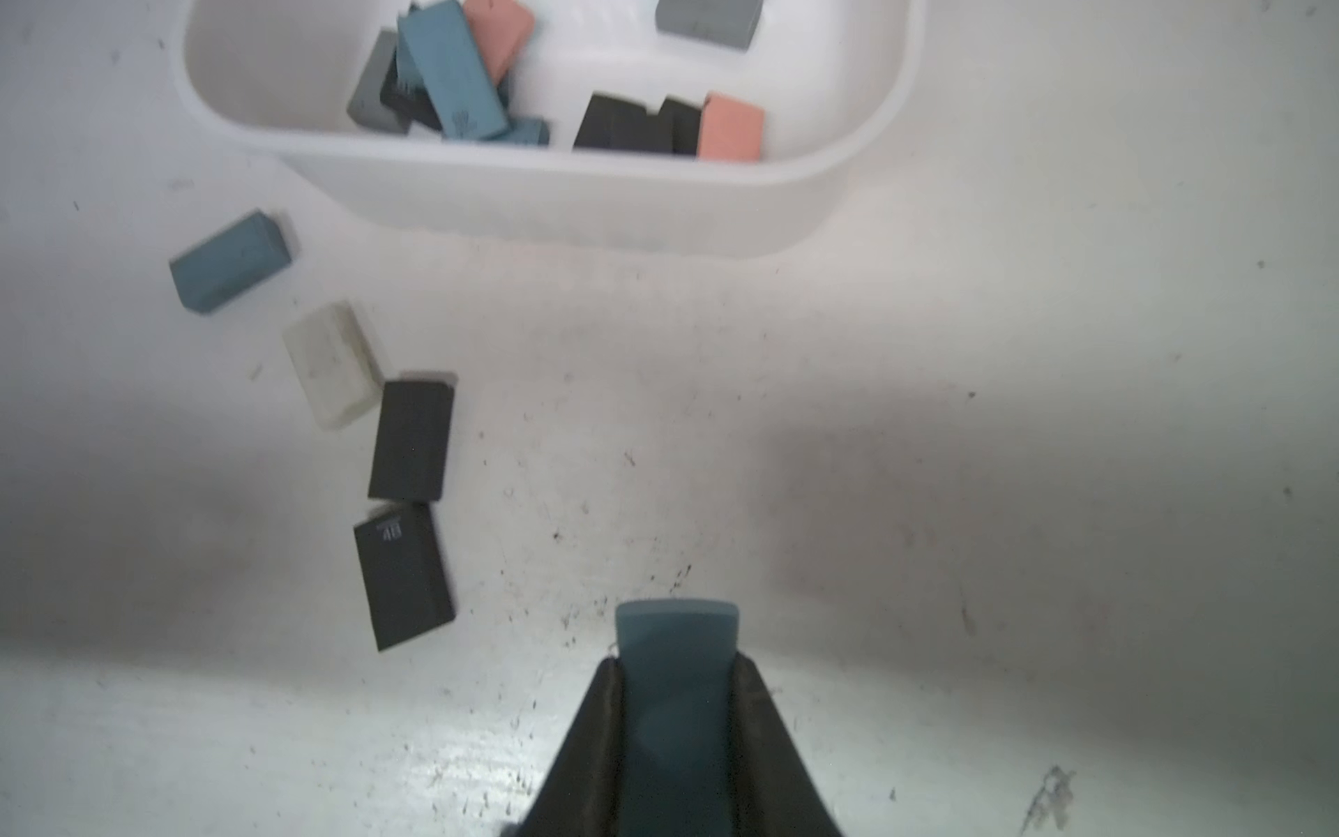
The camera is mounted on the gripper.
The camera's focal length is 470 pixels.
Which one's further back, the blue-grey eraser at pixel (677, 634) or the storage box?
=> The storage box
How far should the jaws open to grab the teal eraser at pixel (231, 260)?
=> Approximately 27 millimeters
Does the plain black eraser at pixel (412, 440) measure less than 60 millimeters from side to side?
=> Yes
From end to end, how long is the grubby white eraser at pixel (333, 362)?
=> Approximately 48 millimeters
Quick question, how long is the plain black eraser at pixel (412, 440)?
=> Approximately 47 millimeters
